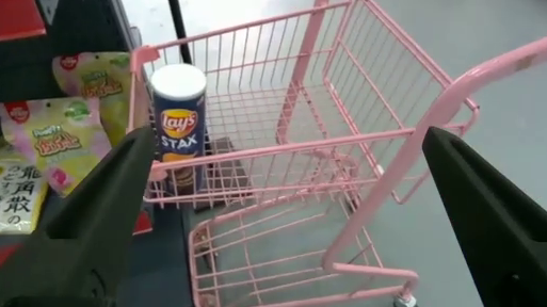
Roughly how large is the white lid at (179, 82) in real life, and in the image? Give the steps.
True size: about 6.7 cm
Opposite edges: (149, 82), (206, 82)
Size in pixels = 206 - 149 = 57 px
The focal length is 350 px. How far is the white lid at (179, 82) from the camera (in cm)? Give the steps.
Distance from the camera = focal length * true size / size in pixels = 350 * 6.7 / 57 = 41.1 cm
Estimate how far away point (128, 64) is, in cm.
68.1
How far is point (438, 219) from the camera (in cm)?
125.8
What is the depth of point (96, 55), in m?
0.69
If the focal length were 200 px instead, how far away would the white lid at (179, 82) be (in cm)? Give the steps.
Distance from the camera = focal length * true size / size in pixels = 200 * 6.7 / 57 = 23.5 cm
